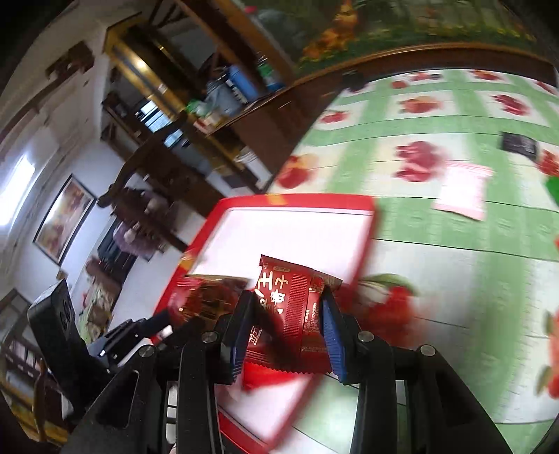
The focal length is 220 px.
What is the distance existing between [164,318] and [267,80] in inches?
62.59

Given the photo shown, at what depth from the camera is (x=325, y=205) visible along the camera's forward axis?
0.802ft

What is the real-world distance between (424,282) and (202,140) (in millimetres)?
790

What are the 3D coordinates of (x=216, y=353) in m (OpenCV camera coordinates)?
(-0.026, 0.043, 0.070)

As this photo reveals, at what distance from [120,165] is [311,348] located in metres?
5.39

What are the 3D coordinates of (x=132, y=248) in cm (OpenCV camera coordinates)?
(-232.9, 13.1, 268.1)

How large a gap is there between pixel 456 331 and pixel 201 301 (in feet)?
0.78

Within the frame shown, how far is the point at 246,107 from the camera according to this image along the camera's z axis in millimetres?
1402

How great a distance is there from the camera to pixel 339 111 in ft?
1.41

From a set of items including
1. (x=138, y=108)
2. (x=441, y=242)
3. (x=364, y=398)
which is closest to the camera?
(x=364, y=398)

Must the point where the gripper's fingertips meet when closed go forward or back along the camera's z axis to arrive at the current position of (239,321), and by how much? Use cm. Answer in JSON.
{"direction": "back", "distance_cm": 4.3}

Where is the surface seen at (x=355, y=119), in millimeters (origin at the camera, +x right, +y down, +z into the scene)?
(141, -244, 370)

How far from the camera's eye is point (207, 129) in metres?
1.72

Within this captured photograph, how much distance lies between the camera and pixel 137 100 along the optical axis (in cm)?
269.9

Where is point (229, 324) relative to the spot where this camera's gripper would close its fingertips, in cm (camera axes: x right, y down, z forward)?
(-2.5, -0.1, -4.5)

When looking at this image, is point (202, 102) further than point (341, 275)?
Yes

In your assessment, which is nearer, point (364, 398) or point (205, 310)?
point (364, 398)

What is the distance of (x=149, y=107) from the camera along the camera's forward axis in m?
3.27

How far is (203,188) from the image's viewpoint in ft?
2.21

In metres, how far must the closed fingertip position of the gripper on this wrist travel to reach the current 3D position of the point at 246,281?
0.13

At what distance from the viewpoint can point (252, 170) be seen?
214.5cm

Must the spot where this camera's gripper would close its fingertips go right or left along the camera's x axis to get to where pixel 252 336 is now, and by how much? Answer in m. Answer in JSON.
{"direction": "left", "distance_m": 0.020}

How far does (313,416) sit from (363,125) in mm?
433

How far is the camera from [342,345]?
2.79 inches

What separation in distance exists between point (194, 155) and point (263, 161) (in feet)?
8.67

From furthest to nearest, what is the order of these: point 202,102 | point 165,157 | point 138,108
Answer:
point 138,108 > point 202,102 > point 165,157

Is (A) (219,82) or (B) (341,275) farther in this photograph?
(A) (219,82)
